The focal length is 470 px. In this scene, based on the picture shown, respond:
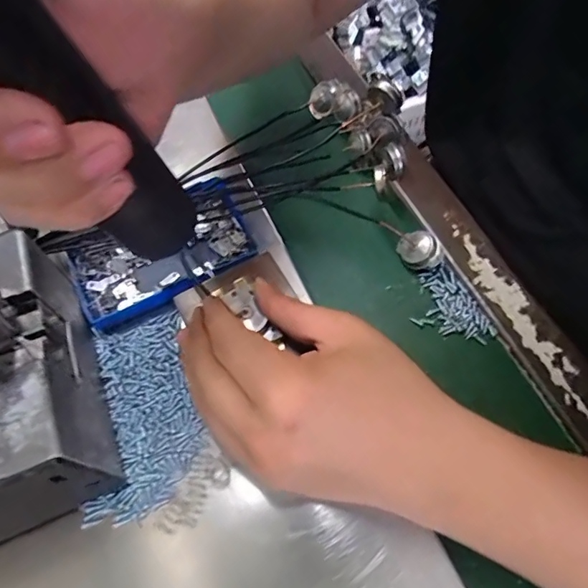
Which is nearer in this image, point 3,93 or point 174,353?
point 3,93

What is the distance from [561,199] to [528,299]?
0.10 m

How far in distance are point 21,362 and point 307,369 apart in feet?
0.41

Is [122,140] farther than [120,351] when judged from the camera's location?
No

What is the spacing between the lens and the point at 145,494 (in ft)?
0.81

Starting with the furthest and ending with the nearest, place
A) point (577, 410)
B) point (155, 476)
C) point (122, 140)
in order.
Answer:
point (577, 410), point (155, 476), point (122, 140)

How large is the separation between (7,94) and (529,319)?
0.30 m

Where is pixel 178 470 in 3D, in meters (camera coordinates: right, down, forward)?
(-0.062, 0.095, 0.254)

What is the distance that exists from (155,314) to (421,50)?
992mm

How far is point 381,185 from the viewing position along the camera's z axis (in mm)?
309

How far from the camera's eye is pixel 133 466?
254mm

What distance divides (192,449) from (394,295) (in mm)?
164

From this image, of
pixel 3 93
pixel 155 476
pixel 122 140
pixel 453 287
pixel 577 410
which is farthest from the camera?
pixel 453 287

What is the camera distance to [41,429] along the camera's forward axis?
0.19 meters

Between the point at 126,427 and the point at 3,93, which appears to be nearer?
the point at 3,93

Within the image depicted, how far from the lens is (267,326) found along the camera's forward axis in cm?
24.8

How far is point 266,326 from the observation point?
0.813ft

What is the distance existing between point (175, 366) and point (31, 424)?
0.10 m

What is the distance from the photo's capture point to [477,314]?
31.1cm

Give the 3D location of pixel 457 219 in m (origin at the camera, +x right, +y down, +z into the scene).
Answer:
(0.120, -0.055, 0.346)

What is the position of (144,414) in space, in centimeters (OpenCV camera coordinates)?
(-8.4, 6.8, 26.5)

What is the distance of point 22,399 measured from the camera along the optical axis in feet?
0.64

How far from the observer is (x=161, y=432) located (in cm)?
26.1
